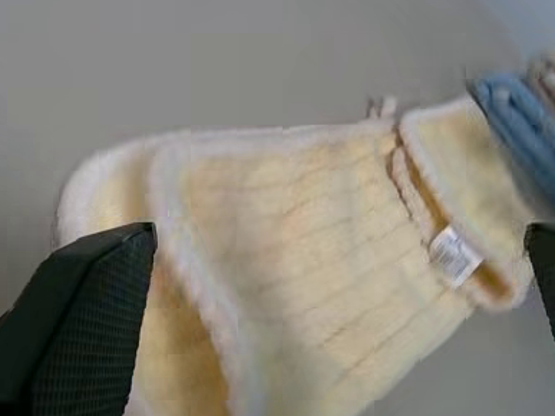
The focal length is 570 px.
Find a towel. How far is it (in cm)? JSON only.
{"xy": [297, 279], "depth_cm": 21.2}
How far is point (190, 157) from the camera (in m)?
0.209
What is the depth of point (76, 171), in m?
0.185
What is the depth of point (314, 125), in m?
0.303
